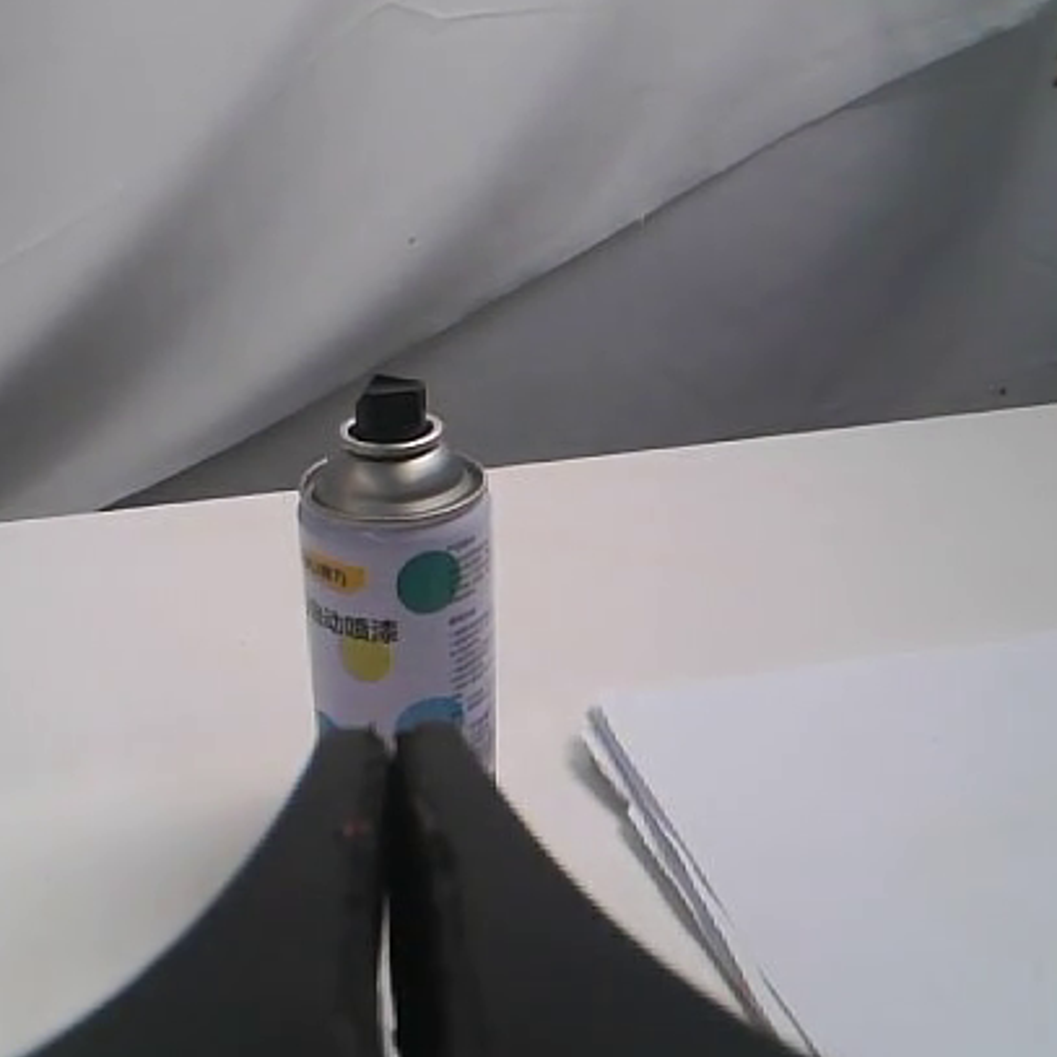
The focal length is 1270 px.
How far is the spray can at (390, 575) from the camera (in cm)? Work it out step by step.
Real size ≈ 5.8 cm
Edges: (305, 578), (492, 573)
Size in pixels = √((492 - 305)² + (578 - 573)²) = 187 px
Distance = focal length · real size / size in pixels = 1270 · 5.8 / 187 = 39.4 cm
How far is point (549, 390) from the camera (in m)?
1.01
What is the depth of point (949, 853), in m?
0.41
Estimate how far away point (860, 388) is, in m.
1.06
